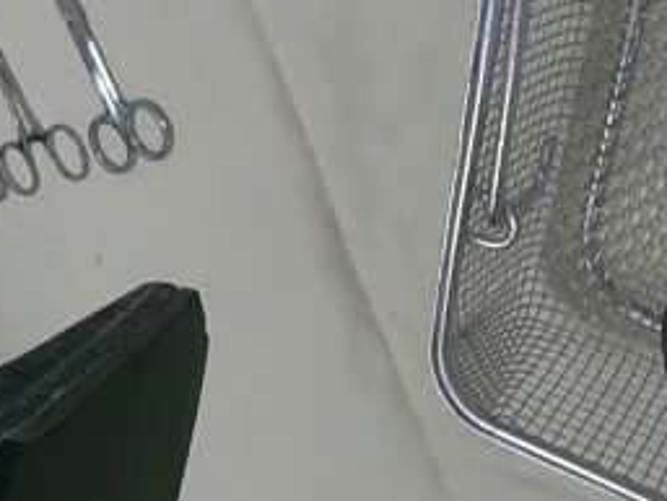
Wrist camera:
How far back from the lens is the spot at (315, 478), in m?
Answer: The spot at (315, 478) sits about 0.492 metres away.
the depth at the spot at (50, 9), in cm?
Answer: That's 46.7 centimetres.
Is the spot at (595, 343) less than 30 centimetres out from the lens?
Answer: no
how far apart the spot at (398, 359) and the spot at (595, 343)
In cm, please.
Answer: 9.4 centimetres
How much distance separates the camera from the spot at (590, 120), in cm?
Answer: Close to 33.5 centimetres.
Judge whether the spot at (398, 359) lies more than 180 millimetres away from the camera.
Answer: yes
